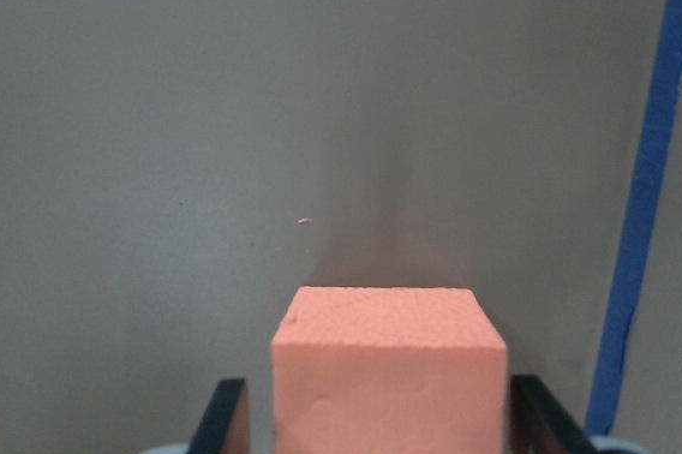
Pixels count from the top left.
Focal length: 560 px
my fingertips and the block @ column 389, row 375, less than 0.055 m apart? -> Yes
